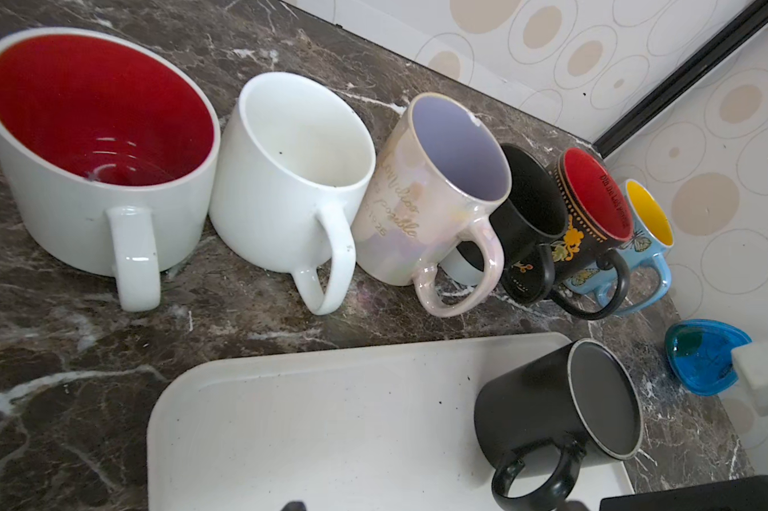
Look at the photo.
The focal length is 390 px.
1. If the photo were rotated 360 degrees, which side would the squat cream mug at x=104, y=130 end up on, right or left?
left
2. If a caption for this image read 'the black mug at x=562, y=402 is on the left, the handle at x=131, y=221 is on the right', would the caption contain an error?
yes
3. Does the handle miss out on being the less distant of it and the black mug at x=562, y=402 from the lens?
no
4. With two side-by-side cameras at this spot, which would have the bigger pixel offset between views: the handle or the black mug at x=562, y=402?
the handle
5. If the handle rolls and bumps the black mug at x=562, y=402, does the black mug at x=562, y=402 get pushed left or right as the camera sees it?
right
6. If the robot collected items in top-down order as shown in the photo, which of the handle or the squat cream mug at x=104, y=130 would be collected earlier?
the squat cream mug
